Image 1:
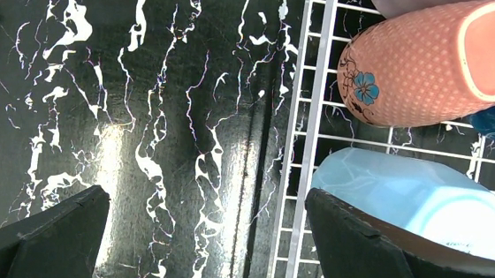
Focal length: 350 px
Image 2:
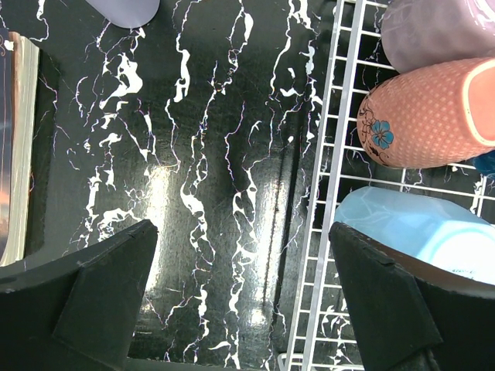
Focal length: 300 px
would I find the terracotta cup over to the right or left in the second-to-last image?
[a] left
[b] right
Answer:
b
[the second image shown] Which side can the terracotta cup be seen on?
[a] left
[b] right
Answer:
b
